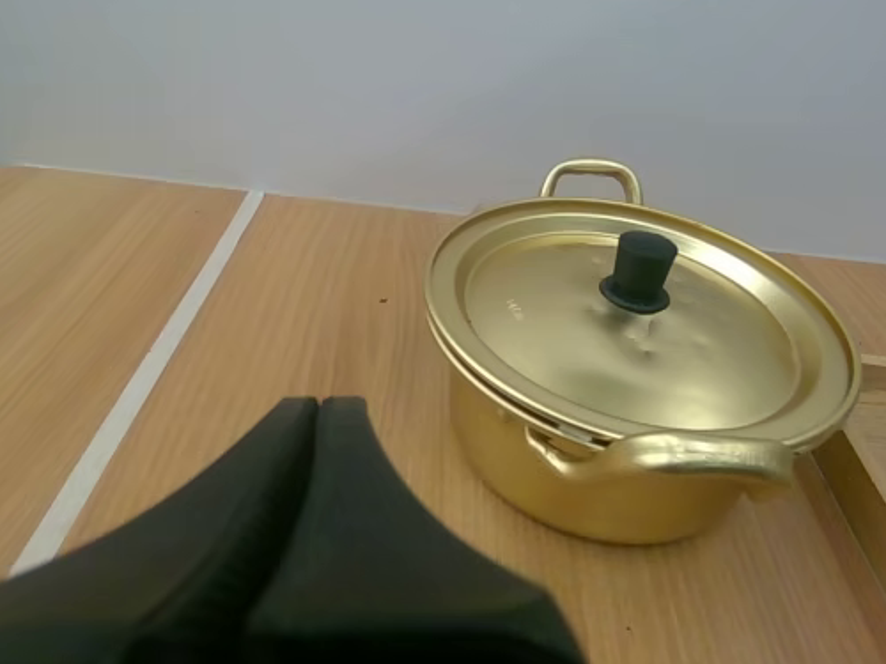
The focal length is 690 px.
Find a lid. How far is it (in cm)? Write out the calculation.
Position in the image: (674, 326)
Edges: (466, 221), (818, 440)
Size in pixels = √((818 - 466)² + (440 - 221)²) = 415 px
True size ≈ 16.9 cm
Depth = focal length × true size / size in pixels = 690 × 16.9 / 415 = 28.1 cm
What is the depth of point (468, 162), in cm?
47.4
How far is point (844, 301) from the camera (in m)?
0.439
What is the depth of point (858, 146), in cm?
44.0
